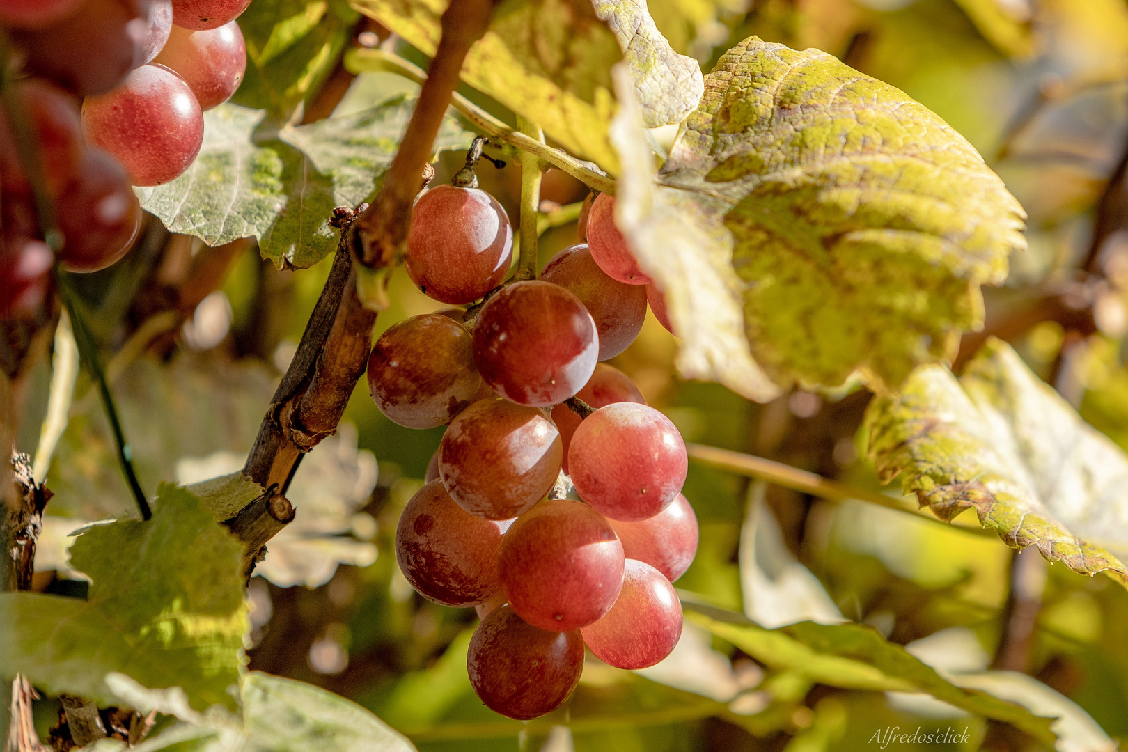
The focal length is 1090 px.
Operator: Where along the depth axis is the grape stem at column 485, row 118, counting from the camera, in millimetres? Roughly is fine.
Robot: About 178 mm
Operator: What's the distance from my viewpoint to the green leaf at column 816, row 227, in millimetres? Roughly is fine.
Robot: About 162 mm
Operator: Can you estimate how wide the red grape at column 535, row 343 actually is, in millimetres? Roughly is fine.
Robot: About 19 mm
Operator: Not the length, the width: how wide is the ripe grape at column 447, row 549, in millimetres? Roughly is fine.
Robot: About 22 mm
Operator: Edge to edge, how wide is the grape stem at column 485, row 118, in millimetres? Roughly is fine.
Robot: About 3 mm
